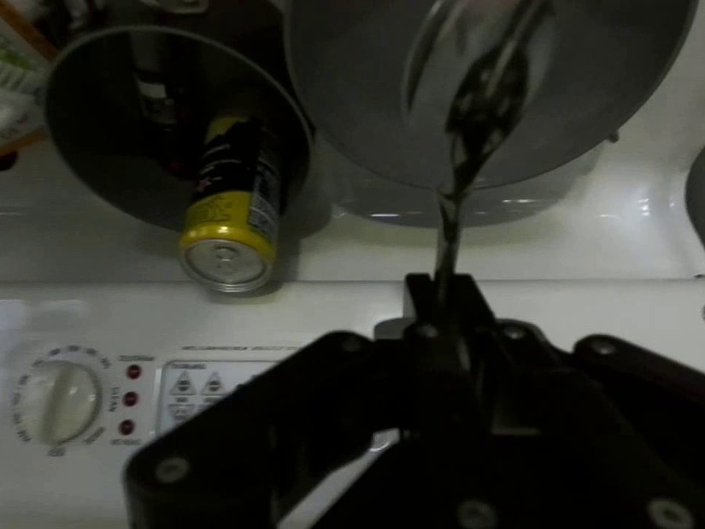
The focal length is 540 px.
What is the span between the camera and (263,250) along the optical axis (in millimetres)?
321

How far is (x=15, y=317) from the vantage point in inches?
15.12

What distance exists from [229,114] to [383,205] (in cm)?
14.7

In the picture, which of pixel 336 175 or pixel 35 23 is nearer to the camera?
pixel 35 23

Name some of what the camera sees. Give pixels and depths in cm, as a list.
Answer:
- drink can [231, 214]: 31.4 cm

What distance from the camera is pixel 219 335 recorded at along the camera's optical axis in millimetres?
377

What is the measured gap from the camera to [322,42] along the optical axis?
1.018 feet

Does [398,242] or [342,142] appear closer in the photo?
[342,142]

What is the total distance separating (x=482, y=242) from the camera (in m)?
0.465

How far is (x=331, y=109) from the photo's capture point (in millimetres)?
333

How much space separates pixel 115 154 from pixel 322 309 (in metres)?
0.186

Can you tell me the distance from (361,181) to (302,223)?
0.064 metres

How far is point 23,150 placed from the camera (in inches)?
16.29

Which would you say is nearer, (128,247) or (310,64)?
(310,64)

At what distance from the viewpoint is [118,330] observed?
14.91 inches

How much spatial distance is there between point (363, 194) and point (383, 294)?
3.77 inches

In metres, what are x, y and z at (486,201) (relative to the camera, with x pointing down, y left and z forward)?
(-0.054, -0.114, 0.461)

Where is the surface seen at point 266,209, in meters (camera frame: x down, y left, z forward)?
(-0.034, 0.053, 0.332)
